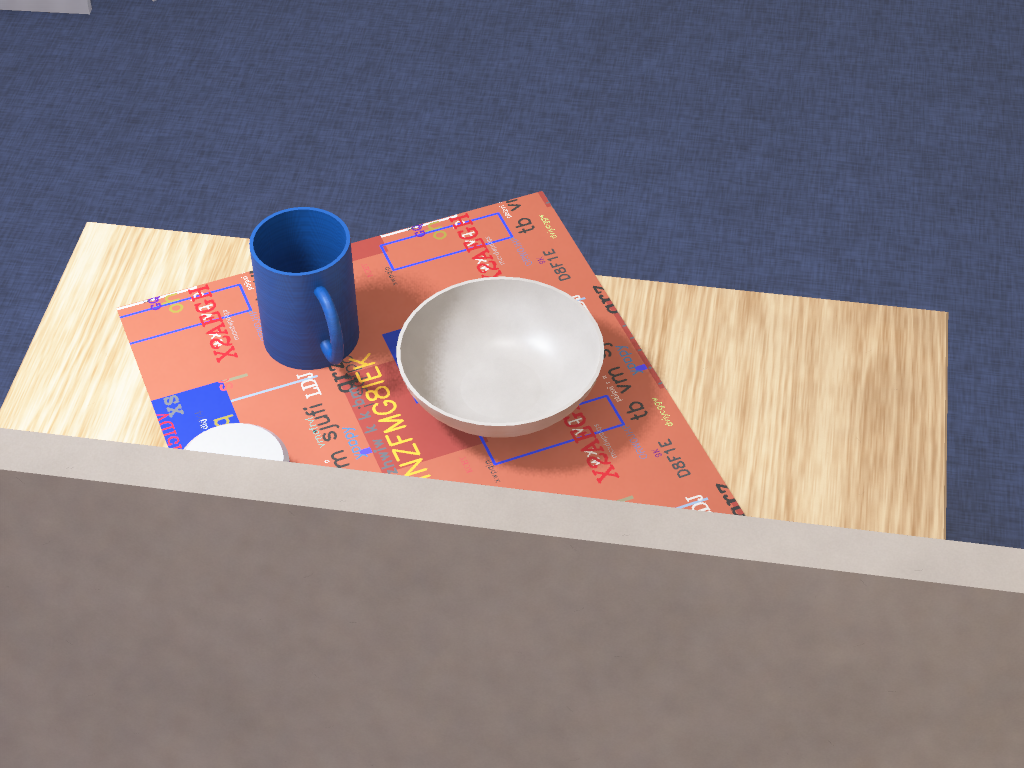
Query: Is the bowl @ (500,355) out past 3 metres from the camera? Write 1 for yes and 0 for no.
Result: 0
Query: Roughly how far is the mug @ (310,301) from the bowl @ (500,355) in the actual scene in metres? Digits only.
Result: 0.17
Query: How much farther from the viewer is the point at (956,33) than the point at (304,387) in metres? Digits only.
Result: 1.38
